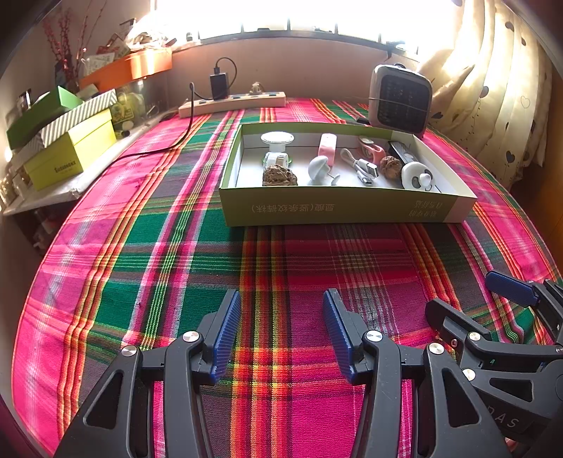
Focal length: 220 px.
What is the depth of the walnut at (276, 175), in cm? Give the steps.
Actual size ≈ 2.6 cm
Edges: (263, 175), (295, 175)
Apparent size = 295 - 263 = 32 px
Distance = focal length * actual size / apparent size = 220 * 2.6 / 32 = 17.9 cm
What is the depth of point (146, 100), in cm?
42.2
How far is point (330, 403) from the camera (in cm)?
8.4
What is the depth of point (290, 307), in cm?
12.3
